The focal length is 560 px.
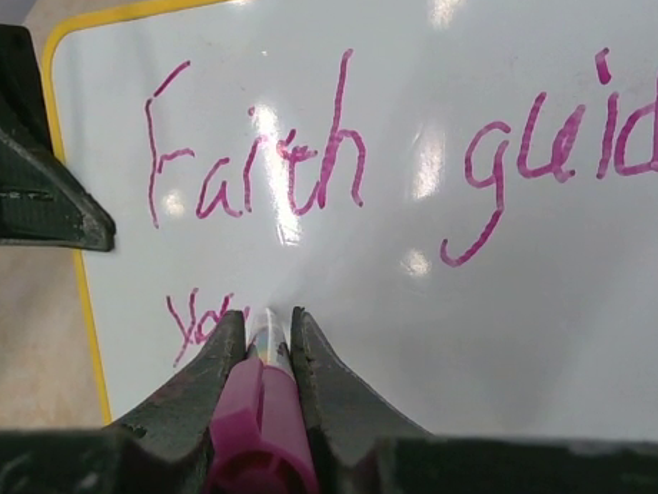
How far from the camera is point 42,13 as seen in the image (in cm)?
61.9

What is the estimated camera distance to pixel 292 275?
212 millimetres

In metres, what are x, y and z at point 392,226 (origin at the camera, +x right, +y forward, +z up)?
(0.021, 0.190, 0.007)

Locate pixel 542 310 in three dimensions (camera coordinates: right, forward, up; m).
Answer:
(0.065, 0.175, -0.019)

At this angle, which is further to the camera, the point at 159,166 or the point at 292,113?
the point at 159,166

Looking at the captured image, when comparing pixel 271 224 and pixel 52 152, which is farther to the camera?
pixel 52 152

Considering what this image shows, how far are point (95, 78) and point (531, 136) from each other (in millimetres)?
175

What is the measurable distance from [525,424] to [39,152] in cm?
22.8

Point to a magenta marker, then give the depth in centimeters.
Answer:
[258, 464], 7.7 centimeters

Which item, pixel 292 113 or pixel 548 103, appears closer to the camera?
pixel 548 103

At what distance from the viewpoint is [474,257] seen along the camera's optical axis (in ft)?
0.591

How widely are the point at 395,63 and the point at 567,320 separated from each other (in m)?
0.094

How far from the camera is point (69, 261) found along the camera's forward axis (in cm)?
44.8

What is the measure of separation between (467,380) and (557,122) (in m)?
0.087

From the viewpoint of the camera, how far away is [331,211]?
19.8 centimetres

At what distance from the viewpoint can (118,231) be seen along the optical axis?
24.7 cm

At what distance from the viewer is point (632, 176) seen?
0.512 ft

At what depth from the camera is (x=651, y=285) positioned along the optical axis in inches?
6.32
